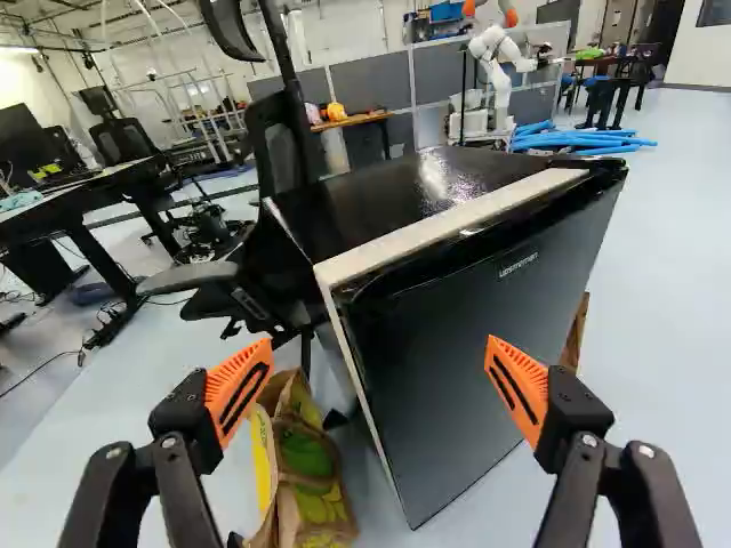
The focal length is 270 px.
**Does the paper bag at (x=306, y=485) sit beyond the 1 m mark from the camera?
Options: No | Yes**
No

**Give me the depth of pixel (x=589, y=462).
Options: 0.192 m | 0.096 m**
0.096 m

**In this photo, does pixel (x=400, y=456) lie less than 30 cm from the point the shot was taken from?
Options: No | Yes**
No

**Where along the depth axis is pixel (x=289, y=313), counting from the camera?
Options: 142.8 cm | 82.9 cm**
82.9 cm

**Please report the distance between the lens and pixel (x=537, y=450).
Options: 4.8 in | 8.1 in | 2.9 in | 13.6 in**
4.8 in

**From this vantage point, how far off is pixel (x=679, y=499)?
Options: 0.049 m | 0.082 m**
0.082 m

